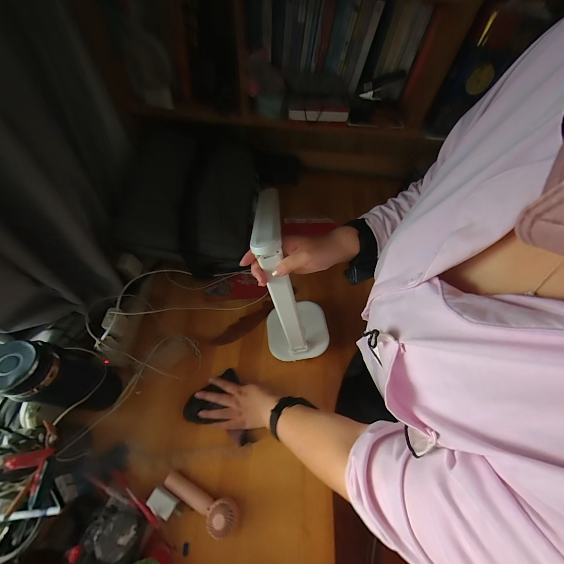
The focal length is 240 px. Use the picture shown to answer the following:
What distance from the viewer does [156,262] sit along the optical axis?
2.108ft

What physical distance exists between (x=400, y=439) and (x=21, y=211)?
22.81 inches

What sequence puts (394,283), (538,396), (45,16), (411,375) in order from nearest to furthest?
(538,396) → (411,375) → (394,283) → (45,16)

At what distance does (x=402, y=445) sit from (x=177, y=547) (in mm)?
461

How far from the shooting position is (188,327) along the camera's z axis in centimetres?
62.0

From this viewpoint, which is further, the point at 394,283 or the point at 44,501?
the point at 44,501

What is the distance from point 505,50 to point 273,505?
103.7 cm

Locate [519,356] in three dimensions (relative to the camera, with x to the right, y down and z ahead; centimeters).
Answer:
(14.8, 4.6, 15.2)

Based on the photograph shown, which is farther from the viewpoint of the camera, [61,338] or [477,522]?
[61,338]

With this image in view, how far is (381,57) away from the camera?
568mm

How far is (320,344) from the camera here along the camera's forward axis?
1.910 ft

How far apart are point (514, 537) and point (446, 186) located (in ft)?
0.871

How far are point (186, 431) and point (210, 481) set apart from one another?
106mm

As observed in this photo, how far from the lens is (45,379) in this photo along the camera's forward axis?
1.200 ft

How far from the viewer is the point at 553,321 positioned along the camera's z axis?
5.36 inches

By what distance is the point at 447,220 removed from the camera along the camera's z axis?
222 mm

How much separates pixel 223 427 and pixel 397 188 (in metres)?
1.094

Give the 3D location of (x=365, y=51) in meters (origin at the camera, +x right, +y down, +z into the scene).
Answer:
(0.192, -0.531, 0.563)

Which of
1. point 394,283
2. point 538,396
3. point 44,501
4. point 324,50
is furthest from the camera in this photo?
point 324,50

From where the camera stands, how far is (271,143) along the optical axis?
2.402ft

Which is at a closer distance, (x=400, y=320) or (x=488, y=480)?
(x=488, y=480)

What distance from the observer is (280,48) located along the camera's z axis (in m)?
0.594

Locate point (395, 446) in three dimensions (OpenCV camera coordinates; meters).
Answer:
(0.115, 0.168, 0.249)
